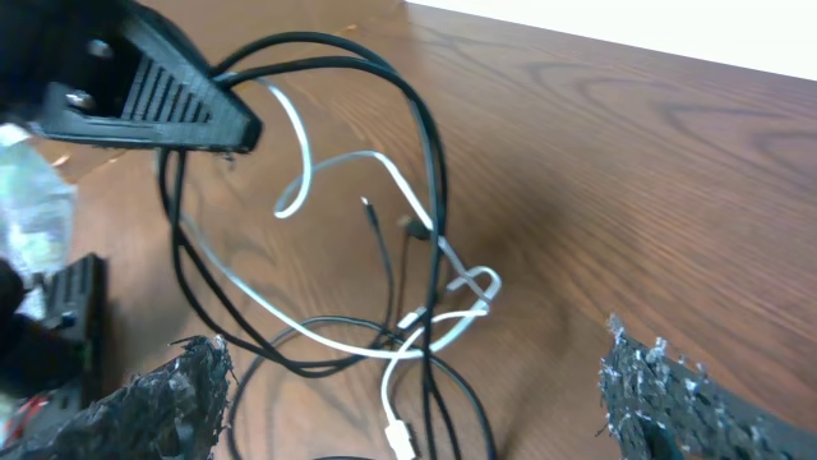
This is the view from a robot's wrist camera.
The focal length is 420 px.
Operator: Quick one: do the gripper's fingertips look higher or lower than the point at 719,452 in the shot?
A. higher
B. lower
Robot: A
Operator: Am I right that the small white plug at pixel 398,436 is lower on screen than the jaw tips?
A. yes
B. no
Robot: A
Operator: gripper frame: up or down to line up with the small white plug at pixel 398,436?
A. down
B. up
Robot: A
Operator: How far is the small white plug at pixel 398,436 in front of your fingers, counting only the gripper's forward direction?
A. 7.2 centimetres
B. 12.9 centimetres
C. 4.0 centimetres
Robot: B
